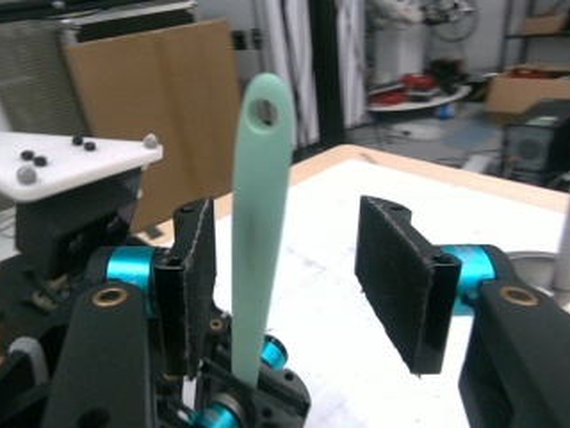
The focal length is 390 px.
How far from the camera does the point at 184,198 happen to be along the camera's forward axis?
6.268 feet

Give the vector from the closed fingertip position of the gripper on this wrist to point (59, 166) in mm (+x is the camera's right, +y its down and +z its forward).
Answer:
(-83, -24, 25)

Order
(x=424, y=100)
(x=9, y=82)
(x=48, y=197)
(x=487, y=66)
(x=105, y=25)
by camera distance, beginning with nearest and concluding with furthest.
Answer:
(x=48, y=197)
(x=105, y=25)
(x=9, y=82)
(x=424, y=100)
(x=487, y=66)

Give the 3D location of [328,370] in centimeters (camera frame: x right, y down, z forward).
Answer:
(3.4, 12.6, 31.7)

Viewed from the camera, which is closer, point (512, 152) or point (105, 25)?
point (105, 25)

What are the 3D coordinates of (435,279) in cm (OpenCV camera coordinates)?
(2.7, 1.2, 7.4)

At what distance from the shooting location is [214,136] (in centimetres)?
192.2

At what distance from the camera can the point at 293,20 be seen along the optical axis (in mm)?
1338

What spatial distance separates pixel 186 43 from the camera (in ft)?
5.490

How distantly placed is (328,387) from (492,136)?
2.489 metres

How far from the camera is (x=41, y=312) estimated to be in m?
0.143

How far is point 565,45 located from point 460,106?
717mm

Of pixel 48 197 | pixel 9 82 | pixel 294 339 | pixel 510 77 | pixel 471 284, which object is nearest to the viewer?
pixel 471 284

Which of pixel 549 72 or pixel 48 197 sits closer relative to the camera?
pixel 48 197

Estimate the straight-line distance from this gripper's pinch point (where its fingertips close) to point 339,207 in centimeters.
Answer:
44.5

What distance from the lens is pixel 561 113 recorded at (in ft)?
5.354

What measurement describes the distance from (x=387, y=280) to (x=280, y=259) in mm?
370

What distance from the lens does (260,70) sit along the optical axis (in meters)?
2.133

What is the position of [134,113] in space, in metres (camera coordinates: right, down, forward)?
(-0.650, -0.435, 1.610)

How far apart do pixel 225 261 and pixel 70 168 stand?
1.122ft

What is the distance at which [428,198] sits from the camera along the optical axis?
21.47 inches

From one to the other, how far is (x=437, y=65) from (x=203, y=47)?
2127 millimetres

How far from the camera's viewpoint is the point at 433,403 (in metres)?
0.285

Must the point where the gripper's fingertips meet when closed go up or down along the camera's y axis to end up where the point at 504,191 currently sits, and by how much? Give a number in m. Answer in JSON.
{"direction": "up", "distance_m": 0.036}

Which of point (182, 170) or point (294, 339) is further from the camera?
point (182, 170)

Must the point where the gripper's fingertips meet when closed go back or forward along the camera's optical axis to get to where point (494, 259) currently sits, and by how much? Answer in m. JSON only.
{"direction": "back", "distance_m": 0.031}

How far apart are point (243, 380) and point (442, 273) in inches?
3.87
